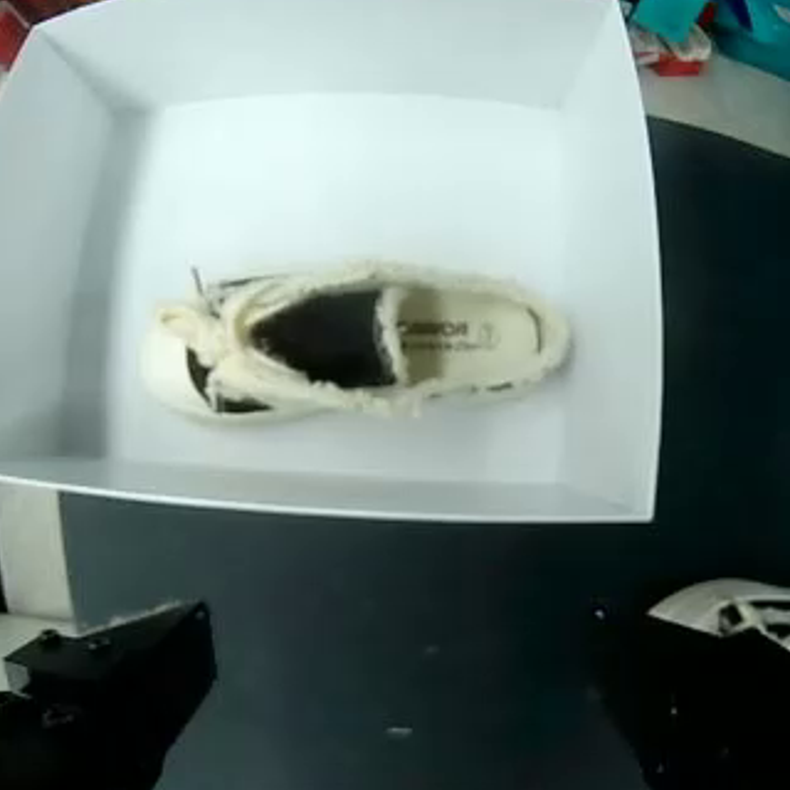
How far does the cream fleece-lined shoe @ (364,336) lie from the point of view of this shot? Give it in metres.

0.276

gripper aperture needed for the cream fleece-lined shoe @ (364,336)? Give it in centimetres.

7.5

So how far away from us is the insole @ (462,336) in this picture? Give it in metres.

0.320

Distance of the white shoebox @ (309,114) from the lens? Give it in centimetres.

33.8

